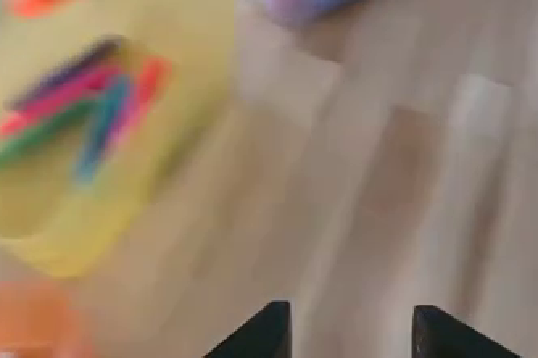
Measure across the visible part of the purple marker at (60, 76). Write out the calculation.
Physical span ≈ 8.6 cm
Edge pixels: (11, 108), (120, 38)
Span in the image = √((120 − 11)² + (108 − 38)²) = 130 px
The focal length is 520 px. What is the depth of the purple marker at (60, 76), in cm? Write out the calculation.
Distance from the camera = focal length × physical span / span in the image = 520 × 8.6 / 130 = 34.4 cm
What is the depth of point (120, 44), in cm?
35.7
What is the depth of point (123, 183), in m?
0.272
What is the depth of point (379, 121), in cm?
34.9
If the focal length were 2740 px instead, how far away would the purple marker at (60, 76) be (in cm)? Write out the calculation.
Distance from the camera = focal length × physical span / span in the image = 2740 × 8.6 / 130 = 181.3 cm
